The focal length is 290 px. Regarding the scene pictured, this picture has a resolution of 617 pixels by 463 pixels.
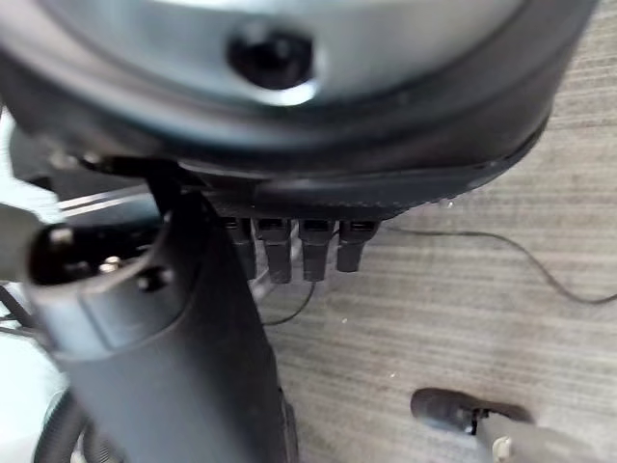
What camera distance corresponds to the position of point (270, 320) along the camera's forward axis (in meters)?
0.72

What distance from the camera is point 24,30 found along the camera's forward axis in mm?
37

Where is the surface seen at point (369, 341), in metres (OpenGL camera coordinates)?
(0.138, -0.225, -0.653)

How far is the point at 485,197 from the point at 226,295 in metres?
0.63

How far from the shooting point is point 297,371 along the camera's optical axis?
28.96 inches

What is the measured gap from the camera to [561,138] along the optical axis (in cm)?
51.7

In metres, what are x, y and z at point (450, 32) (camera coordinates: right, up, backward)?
(0.022, 0.032, -0.044)

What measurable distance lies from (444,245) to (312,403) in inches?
19.02

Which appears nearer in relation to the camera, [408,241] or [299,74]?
[299,74]

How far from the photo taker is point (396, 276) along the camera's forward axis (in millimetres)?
628

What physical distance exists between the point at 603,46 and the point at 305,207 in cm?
73.0

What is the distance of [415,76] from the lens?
0.159ft

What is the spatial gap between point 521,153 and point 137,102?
0.260ft

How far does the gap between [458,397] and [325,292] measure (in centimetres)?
33.0

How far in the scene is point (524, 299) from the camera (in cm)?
53.1

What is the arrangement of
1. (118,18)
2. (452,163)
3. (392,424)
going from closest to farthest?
1. (118,18)
2. (452,163)
3. (392,424)

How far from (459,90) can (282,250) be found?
4.27 inches

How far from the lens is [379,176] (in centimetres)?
6.3

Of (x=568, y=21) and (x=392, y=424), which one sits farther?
(x=392, y=424)

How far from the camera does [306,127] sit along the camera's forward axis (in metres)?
0.05

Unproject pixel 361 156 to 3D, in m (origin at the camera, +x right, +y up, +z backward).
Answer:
(0.010, 0.017, -0.057)

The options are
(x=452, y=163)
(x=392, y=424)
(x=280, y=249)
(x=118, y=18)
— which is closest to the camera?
(x=118, y=18)

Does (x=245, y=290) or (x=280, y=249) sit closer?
(x=245, y=290)
